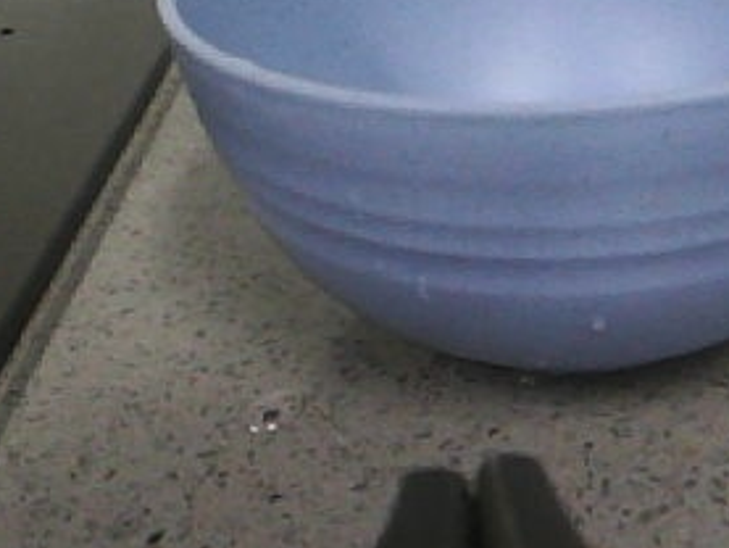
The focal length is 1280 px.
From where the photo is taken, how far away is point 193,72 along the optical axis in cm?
21.7

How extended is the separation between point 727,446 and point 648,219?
49 millimetres

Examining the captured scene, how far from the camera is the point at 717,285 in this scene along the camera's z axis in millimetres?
211

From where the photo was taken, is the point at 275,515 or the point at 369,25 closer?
the point at 275,515

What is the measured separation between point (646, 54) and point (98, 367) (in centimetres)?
14.9

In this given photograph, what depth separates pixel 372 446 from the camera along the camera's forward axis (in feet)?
0.772

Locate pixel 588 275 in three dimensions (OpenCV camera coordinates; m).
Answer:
(0.037, 0.000, 0.208)

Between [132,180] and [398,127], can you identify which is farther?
[132,180]

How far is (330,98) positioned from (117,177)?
0.160 m

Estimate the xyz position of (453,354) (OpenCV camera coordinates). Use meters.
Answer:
(0.016, 0.015, 0.236)

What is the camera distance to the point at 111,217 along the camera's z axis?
1.066ft

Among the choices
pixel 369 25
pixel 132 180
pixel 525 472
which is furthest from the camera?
pixel 132 180

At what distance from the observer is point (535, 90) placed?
31.6cm

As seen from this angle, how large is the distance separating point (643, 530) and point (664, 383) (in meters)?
0.040

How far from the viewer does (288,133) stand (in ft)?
0.672

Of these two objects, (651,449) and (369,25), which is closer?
(651,449)

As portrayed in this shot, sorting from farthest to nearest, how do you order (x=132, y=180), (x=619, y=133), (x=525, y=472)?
1. (x=132, y=180)
2. (x=619, y=133)
3. (x=525, y=472)

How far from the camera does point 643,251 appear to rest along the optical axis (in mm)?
204

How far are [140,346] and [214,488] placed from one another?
0.053 m

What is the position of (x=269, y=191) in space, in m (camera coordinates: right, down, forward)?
(-0.016, -0.014, 0.220)

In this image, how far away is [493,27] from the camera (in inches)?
12.30

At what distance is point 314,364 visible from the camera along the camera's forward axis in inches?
10.21

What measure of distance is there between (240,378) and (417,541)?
0.537 ft
